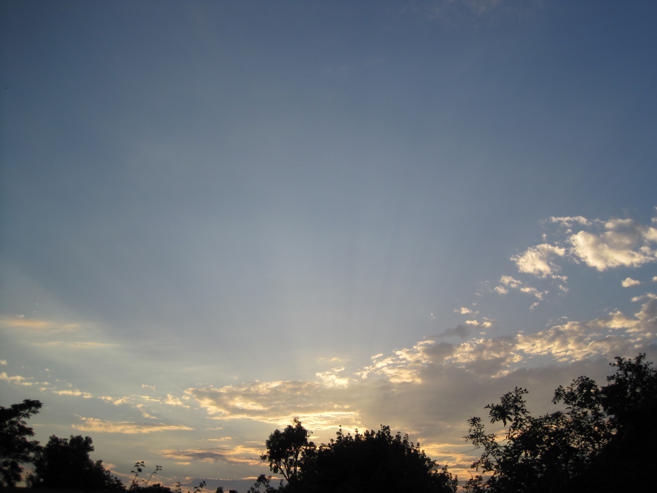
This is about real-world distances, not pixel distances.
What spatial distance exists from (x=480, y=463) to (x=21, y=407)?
169ft

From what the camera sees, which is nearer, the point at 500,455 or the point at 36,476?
the point at 500,455

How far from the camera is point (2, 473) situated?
1612 inches

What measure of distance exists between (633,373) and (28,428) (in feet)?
195

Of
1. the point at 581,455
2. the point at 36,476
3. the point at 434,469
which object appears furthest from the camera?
the point at 36,476

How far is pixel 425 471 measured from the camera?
36188 millimetres

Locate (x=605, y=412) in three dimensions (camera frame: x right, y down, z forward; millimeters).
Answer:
(13383, 8000, 18062)

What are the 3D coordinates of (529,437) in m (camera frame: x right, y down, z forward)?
(9.28, 8.78, 17.25)

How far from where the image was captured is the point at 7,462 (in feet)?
137

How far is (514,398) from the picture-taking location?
18.7 m

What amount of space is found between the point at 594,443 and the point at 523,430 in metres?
3.15

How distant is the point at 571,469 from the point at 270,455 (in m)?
64.4

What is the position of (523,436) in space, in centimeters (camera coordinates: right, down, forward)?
(904, 880, 1733)

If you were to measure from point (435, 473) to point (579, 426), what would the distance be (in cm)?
2449

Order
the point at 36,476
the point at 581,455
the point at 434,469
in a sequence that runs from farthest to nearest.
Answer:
the point at 36,476, the point at 434,469, the point at 581,455

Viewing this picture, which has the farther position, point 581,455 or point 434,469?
point 434,469

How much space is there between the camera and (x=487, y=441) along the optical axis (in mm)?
18359

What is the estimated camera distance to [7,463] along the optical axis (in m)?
41.8

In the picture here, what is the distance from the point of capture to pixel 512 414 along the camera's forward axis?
61.1 ft

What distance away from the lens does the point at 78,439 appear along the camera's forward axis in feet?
211

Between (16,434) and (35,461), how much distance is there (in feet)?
29.9

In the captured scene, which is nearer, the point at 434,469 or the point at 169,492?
the point at 169,492

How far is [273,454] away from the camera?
67938 millimetres
